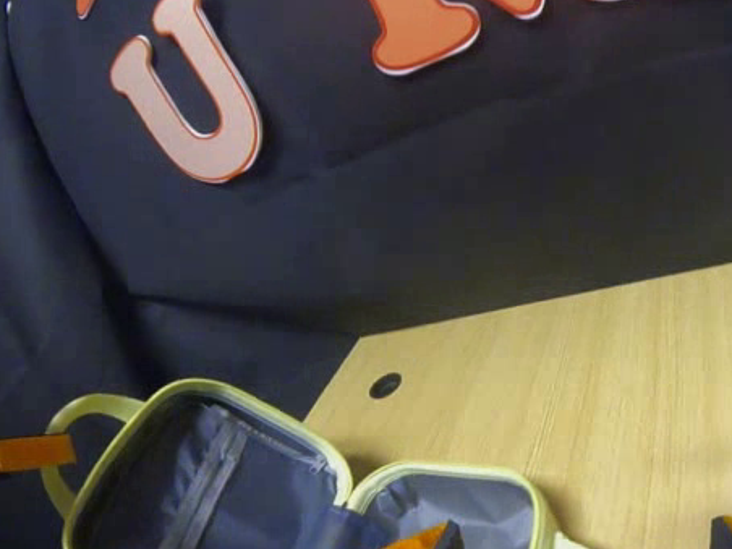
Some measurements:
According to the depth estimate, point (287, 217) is 721 millimeters from the camera.
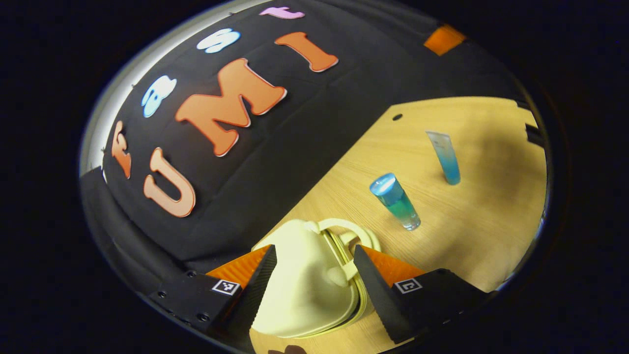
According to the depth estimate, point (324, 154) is 658 millimeters from the camera.
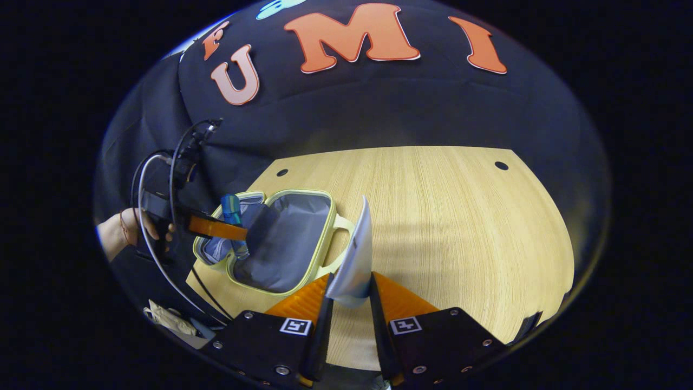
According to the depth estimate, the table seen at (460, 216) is 357 millimeters from the camera.
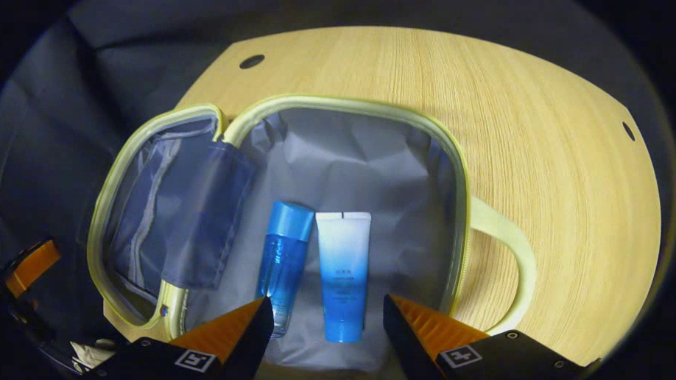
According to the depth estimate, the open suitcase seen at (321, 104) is 220 millimeters from the camera.
